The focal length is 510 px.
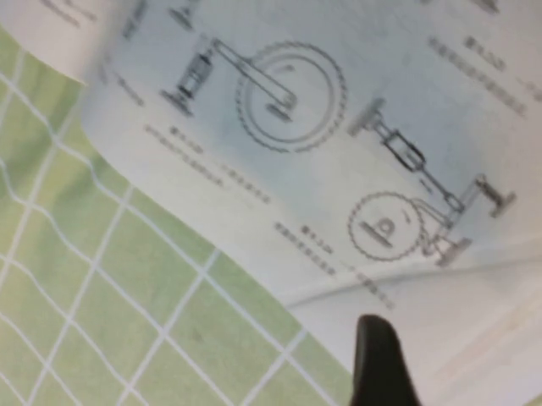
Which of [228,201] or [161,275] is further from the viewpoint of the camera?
[161,275]

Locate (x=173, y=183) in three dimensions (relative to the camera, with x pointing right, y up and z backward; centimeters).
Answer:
(-3.4, 1.1, -18.3)

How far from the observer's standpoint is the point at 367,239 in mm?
171

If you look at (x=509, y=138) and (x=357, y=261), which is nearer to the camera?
(x=509, y=138)

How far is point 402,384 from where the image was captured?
86 millimetres

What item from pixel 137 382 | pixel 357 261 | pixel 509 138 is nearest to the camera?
pixel 509 138

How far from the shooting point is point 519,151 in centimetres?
14.6

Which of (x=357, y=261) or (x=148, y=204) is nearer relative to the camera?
(x=357, y=261)

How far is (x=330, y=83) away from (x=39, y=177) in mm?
155

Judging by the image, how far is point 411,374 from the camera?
0.178 metres

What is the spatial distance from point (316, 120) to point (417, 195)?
0.040 meters

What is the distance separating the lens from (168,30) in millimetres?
169

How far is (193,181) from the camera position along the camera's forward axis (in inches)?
7.12

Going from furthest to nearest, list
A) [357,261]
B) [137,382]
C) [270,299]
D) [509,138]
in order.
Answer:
1. [137,382]
2. [270,299]
3. [357,261]
4. [509,138]

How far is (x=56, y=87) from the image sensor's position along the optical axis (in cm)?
23.1

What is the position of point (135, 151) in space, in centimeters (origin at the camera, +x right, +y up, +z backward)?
(-4.7, 2.2, -18.2)

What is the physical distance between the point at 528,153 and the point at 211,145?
0.097 metres

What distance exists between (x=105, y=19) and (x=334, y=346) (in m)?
0.145

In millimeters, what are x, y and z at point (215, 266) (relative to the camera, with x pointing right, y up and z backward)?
(-22, -22, -212)

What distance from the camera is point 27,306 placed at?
273 mm

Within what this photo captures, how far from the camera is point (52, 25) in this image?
0.641 feet

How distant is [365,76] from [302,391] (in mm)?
126

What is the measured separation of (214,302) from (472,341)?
0.336 ft
